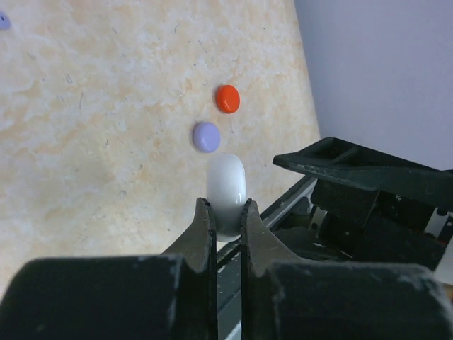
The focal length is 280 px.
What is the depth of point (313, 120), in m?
0.760
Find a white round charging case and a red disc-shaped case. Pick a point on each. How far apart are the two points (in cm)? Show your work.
White round charging case: at (226, 185), depth ≈ 13.3 cm
Red disc-shaped case: at (227, 99), depth ≈ 47.3 cm
Offset in the image plane ≈ 12.8 cm
Depth offset = 47.3 - 13.3 = 34.0 cm
Distance = √(offset in the image plane² + depth offset²) = √(12.8² + 34.0²) = 36.3 cm
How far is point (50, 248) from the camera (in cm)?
29.1
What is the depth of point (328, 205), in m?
0.234
